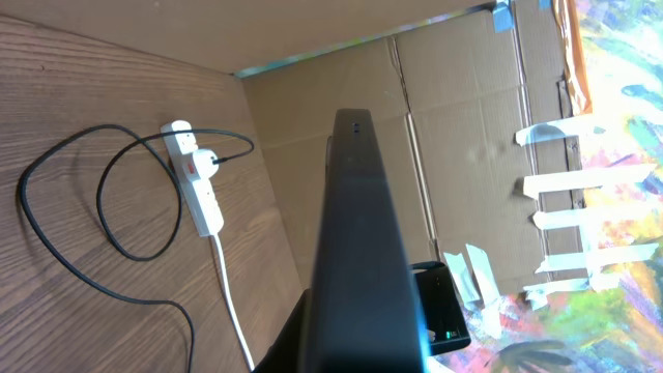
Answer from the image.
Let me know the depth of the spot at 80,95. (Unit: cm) Approximately 41.6 cm
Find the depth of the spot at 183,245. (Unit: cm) Approximately 54.8 cm
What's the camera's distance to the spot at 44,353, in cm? Approximately 31.3 cm
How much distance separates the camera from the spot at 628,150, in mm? Approximately 877 mm
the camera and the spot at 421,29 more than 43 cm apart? Yep
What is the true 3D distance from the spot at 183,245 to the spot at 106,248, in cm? Approximately 14.8 cm
